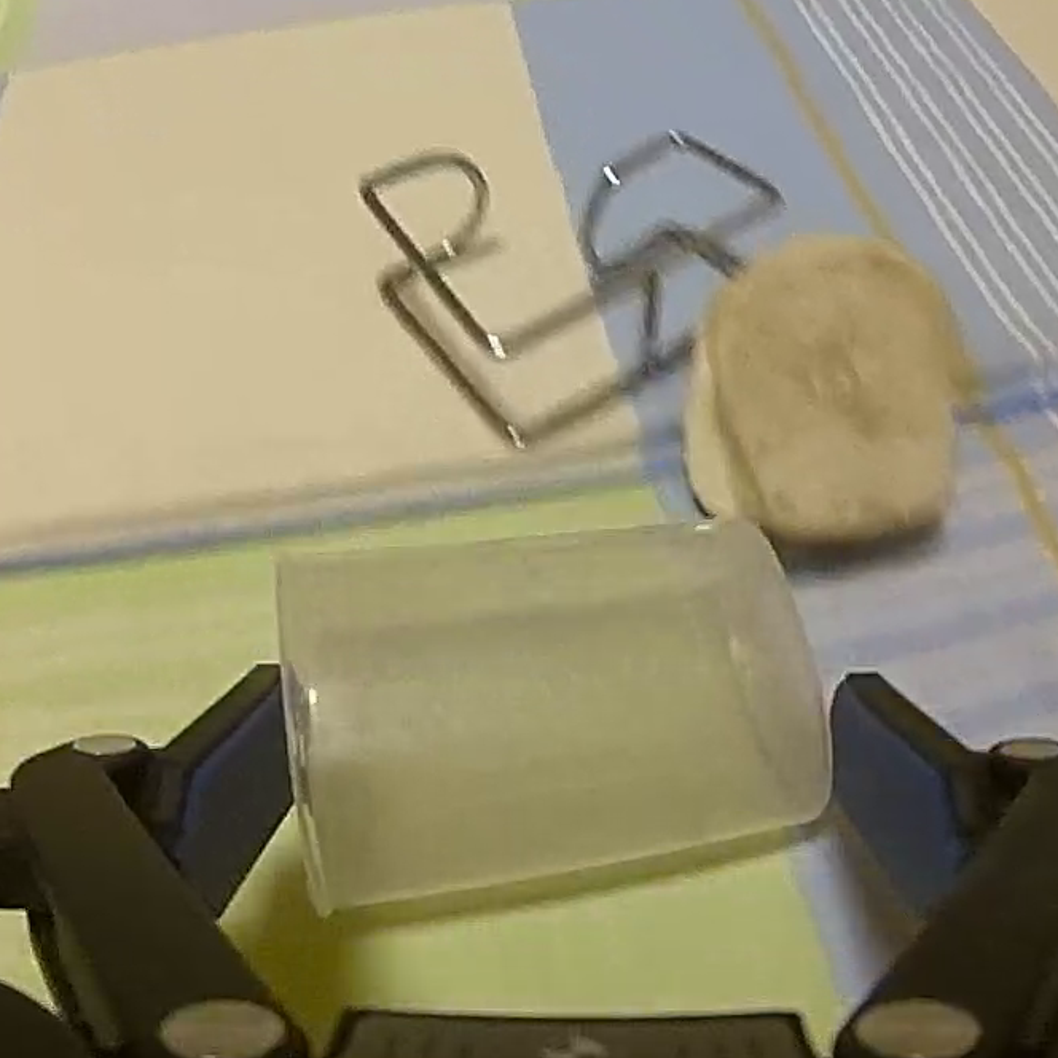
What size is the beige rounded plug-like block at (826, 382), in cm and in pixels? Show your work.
Real size ≈ 5.2 cm
Edges: (809, 545), (843, 238)
Size in the image = sqrt((843 - 809)^2 + (545 - 238)^2) = 309 px
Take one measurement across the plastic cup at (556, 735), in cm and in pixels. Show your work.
Real size ≈ 4.8 cm
Edges: (534, 538), (572, 872)
Size in the image = sqrt((572 - 534)^2 + (872 - 538)^2) = 336 px
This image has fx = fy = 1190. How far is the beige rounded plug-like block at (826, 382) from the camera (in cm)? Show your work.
Distance from the camera = focal length * real size / size in the image = 1190 * 5.2 / 309 = 20.0 cm
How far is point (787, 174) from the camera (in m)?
0.282
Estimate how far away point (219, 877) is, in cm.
11.2
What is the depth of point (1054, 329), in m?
0.249
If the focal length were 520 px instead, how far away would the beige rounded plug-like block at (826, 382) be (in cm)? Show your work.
Distance from the camera = focal length * real size / size in the image = 520 * 5.2 / 309 = 8.8 cm
